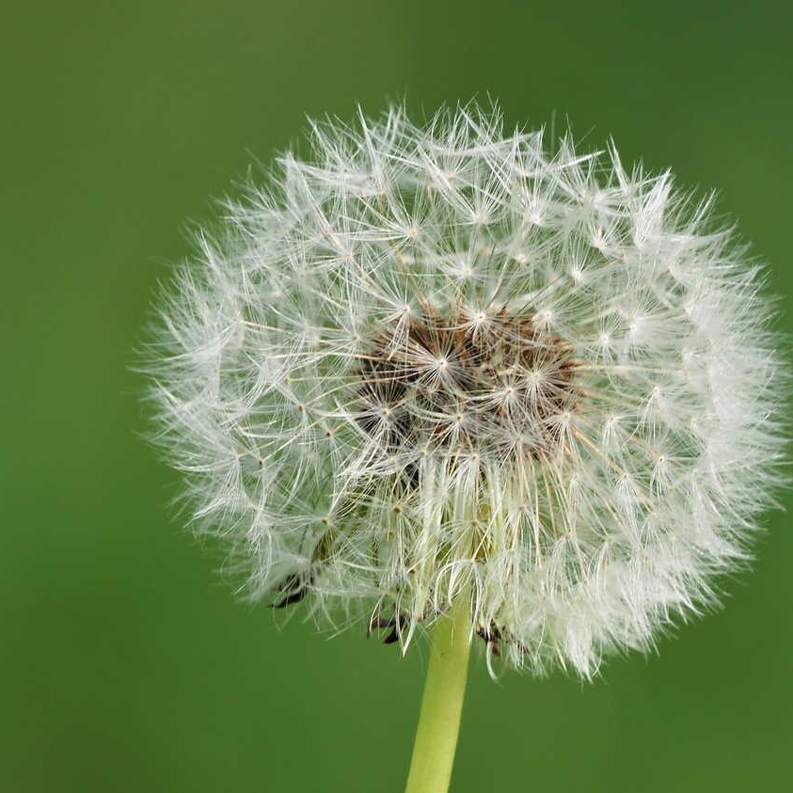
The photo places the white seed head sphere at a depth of 0.108 m.
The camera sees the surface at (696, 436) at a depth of 0.115 m.
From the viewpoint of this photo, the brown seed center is 0.108 m away.
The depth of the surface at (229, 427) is 0.115 m.
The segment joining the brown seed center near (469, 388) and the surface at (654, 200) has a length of 0.022 m.
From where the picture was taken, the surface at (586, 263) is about 0.114 m away.
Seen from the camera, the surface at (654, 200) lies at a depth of 0.117 m.
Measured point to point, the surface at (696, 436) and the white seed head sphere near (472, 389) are 0.018 m apart.
